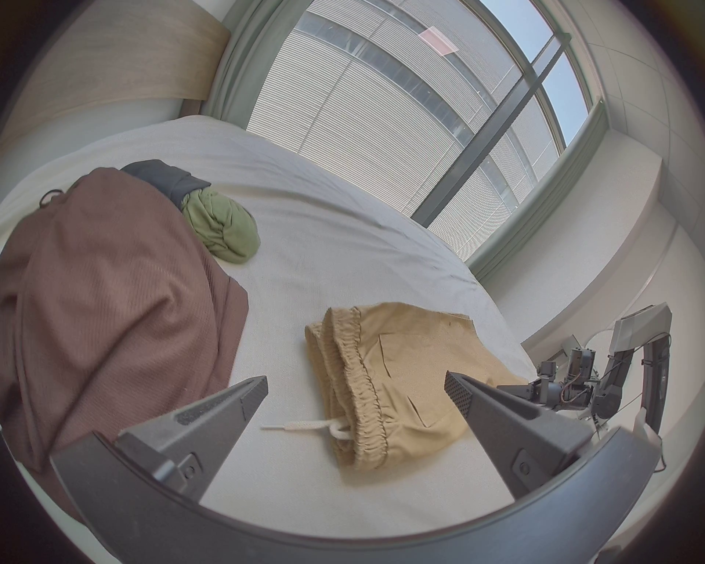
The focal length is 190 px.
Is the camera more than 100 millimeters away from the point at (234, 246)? Yes.
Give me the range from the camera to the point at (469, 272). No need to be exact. ~1208 millimeters.
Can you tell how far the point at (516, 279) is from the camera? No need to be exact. ~1545 millimeters.
